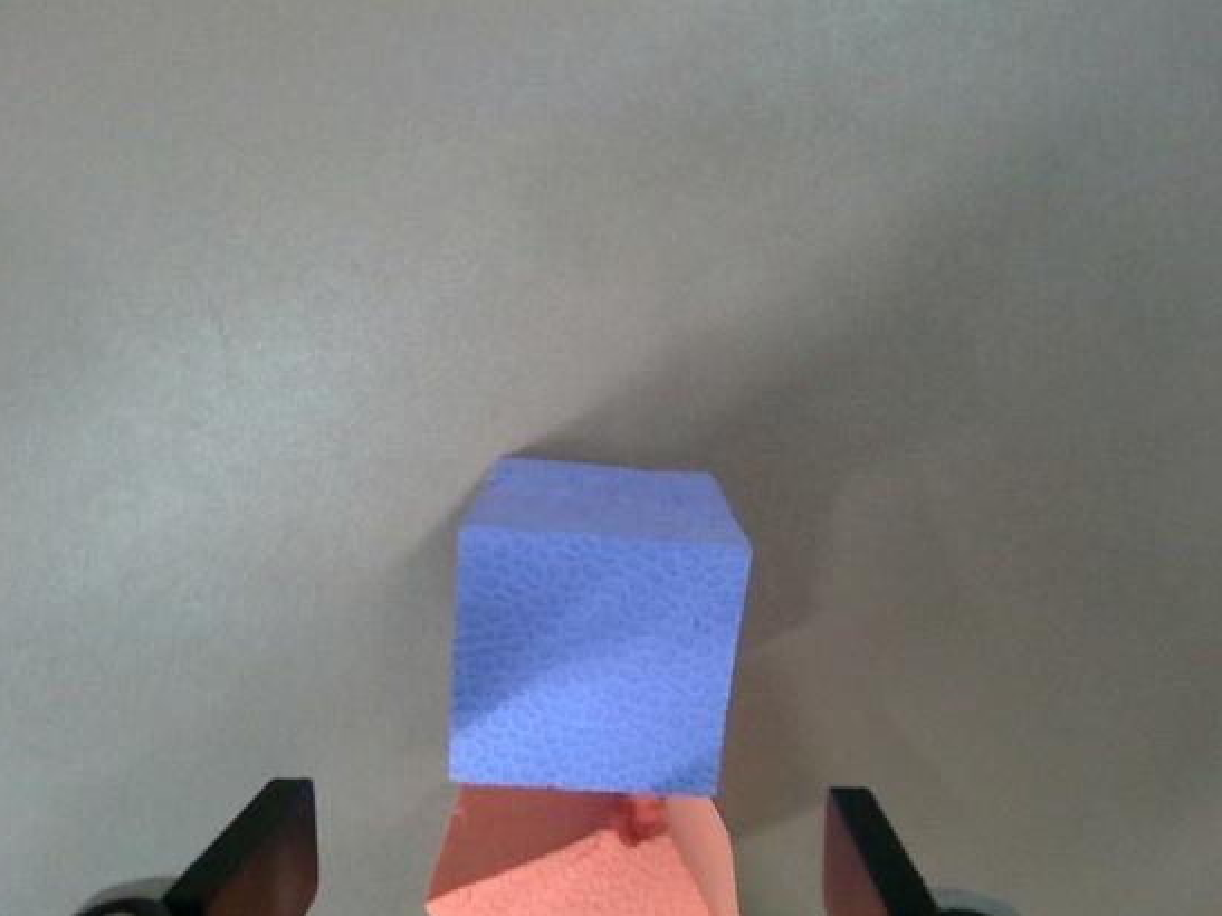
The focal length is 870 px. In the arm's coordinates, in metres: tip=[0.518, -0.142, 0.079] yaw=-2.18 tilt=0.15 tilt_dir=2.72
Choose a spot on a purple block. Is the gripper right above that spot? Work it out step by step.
Purple block: at (602, 573)
Spot straight below the gripper: (574, 766)
Offset right in the picture ≈ 0.007 m
Offset up in the picture ≈ 0.045 m
Picture right, in the arm's axes = (cos(yaw), sin(yaw)) = (cos(-2.18), sin(-2.18)) = (-0.572, -0.820)
Picture up, in the arm's axes = (-sin(yaw), cos(yaw)) = (0.820, -0.572)
Move = offset right · picture right + offset up · picture up = 0.007 · (-0.572, -0.820) + 0.045 · (0.820, -0.572) = (0.033, -0.031) m
Goal = tip + move = (0.518, -0.142) + (0.033, -0.031) = (0.551, -0.173) m
Length of the move = √(0.033² + (-0.031)²) = 0.045 m
Lined up (within 0.02 m)? 0.045 ≥ 0.02, so no
